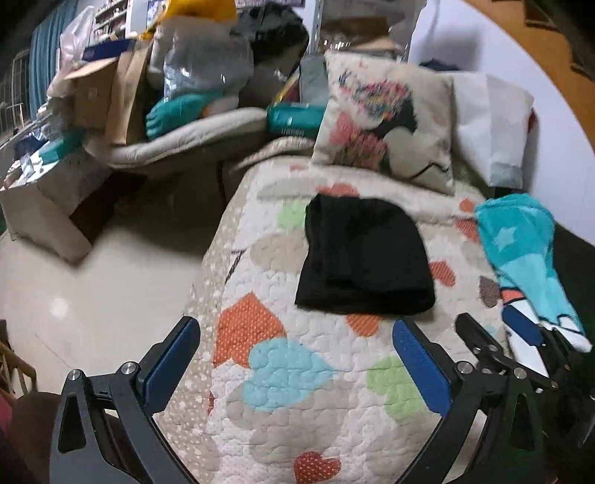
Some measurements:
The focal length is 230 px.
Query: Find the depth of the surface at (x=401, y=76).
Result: 40.9 cm.
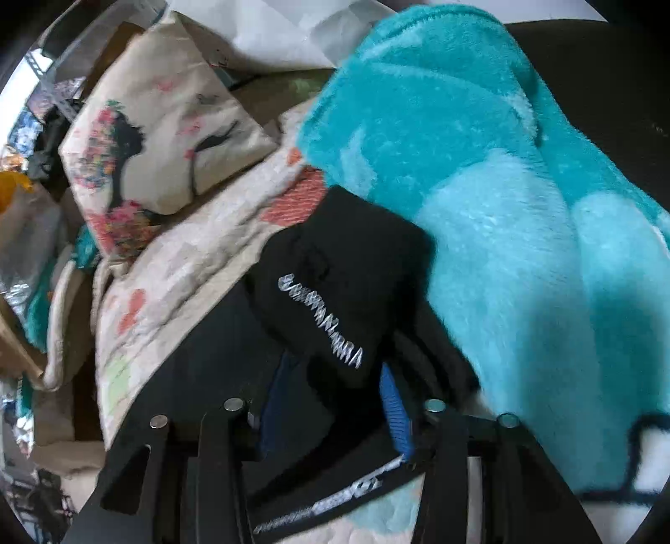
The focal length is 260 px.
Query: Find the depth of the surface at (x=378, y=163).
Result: 13.0 cm.
